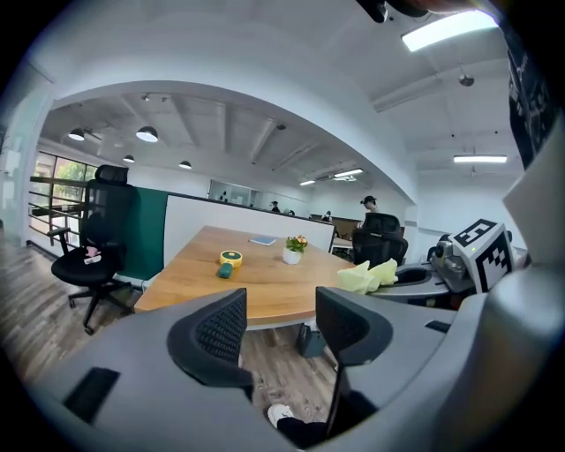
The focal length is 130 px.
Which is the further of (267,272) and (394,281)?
(267,272)

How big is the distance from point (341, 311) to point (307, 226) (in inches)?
55.86

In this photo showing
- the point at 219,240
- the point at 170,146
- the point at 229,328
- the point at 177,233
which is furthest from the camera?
the point at 170,146

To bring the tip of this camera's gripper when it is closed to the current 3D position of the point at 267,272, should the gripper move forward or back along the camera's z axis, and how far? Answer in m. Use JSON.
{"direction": "forward", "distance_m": 0.374}

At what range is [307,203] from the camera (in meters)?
5.820

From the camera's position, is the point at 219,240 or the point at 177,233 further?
the point at 177,233

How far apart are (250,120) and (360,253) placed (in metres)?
4.140

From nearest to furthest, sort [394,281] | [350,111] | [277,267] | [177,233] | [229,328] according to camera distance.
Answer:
[229,328]
[394,281]
[277,267]
[177,233]
[350,111]

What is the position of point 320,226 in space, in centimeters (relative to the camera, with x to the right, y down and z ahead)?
(45.5, 1.6, 153.2)

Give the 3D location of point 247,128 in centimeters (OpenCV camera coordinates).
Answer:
(-105.3, -296.6, 351.0)

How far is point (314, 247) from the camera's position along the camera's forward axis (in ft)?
3.801

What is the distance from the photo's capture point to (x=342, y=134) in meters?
1.617

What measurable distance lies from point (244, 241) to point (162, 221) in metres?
0.799

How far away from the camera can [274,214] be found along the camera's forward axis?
129.8 cm

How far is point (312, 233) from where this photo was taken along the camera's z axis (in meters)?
1.498

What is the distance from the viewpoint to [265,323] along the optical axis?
0.878ft

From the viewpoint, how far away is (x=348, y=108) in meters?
1.620

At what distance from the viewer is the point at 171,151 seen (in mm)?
4006

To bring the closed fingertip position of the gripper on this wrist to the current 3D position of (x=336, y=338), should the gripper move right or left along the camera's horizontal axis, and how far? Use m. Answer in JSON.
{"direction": "right", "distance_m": 0.025}

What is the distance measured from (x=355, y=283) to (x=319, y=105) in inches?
84.91

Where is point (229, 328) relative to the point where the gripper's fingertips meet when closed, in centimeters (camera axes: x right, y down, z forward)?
(-3.8, 0.7, -4.6)

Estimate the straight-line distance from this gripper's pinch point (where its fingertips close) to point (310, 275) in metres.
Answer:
0.464

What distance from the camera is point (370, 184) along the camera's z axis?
4.690 metres

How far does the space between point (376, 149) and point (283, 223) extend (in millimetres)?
2303

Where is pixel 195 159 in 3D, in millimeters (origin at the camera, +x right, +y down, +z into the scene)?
(-3381, -2578, 4394)

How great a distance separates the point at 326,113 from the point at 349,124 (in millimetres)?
470

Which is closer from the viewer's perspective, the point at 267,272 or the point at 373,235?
the point at 267,272
